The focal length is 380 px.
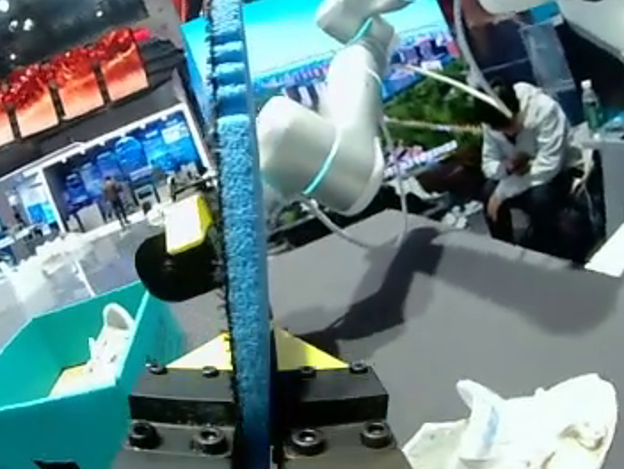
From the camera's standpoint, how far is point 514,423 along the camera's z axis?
0.191 meters

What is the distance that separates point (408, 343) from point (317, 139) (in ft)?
0.963

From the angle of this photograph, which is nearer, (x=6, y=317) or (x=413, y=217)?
(x=413, y=217)

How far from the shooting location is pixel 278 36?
6.999 ft

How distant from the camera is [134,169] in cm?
653.1

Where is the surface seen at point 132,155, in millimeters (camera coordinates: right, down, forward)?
(-3408, -1464, 6476)

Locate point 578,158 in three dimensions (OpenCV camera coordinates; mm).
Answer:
(1324, -324, 1485)

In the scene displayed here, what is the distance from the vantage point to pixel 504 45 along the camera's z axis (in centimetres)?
429.9

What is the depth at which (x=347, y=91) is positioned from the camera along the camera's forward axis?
1.641 ft

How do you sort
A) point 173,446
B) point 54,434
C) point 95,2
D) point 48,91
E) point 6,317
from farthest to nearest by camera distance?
1. point 48,91
2. point 95,2
3. point 6,317
4. point 54,434
5. point 173,446

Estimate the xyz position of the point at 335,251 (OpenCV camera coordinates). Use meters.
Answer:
(0.056, 0.041, 0.907)

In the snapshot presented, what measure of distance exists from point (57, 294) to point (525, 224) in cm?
519.6

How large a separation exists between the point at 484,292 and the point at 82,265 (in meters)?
5.974

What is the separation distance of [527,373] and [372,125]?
371 mm

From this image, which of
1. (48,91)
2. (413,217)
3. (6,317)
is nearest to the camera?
(413,217)

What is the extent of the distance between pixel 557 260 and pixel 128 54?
24.999 feet

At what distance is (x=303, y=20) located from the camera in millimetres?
2161

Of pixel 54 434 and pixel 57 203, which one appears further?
pixel 57 203

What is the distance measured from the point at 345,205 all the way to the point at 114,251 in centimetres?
599.1

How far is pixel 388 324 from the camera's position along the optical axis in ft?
1.793

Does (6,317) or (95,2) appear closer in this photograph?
(6,317)

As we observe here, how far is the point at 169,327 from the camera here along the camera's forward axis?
61.9 centimetres

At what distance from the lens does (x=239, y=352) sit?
7.2cm
